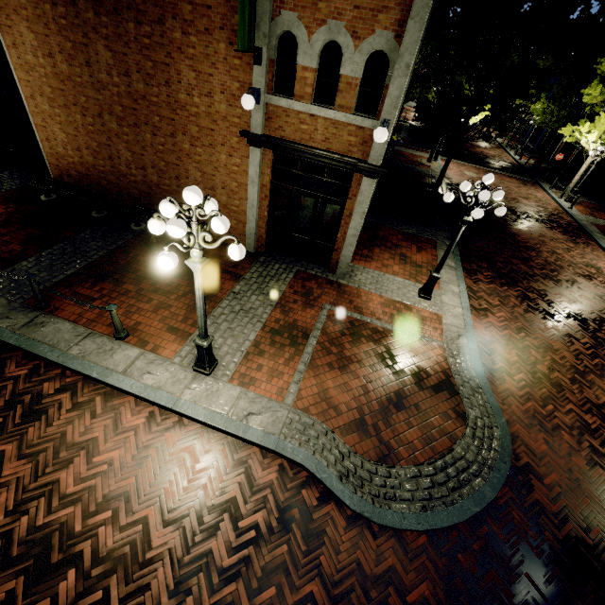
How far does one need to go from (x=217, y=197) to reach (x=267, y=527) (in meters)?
8.10

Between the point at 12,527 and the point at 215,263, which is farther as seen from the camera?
the point at 215,263

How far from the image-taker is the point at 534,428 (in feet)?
21.4

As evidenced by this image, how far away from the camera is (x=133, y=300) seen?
7.29m

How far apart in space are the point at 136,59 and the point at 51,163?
5.26 meters

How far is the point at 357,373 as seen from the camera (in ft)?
21.9

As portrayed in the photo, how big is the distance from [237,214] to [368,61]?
4933 mm

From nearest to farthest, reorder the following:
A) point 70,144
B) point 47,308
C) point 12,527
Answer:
point 12,527 < point 47,308 < point 70,144

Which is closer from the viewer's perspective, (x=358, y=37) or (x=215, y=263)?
(x=358, y=37)

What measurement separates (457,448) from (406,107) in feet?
184

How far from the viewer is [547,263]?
42.5 feet

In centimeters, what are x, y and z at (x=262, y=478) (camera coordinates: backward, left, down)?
(-493, 65, 287)

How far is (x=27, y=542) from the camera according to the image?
3.94 metres

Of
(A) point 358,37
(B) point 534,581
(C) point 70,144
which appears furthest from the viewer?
(C) point 70,144

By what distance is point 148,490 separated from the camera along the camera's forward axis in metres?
4.57

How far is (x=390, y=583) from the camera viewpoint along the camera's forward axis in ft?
13.8

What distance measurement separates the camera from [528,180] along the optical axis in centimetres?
2420

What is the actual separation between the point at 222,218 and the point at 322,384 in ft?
13.1

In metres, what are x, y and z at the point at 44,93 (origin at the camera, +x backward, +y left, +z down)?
(-8.65, 7.36, -5.99)

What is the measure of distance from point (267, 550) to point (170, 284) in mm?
6177

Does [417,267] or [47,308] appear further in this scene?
[417,267]

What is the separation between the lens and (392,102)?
20.7 ft

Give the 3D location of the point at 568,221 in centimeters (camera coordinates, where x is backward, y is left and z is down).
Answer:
(-1777, -1563, -475)
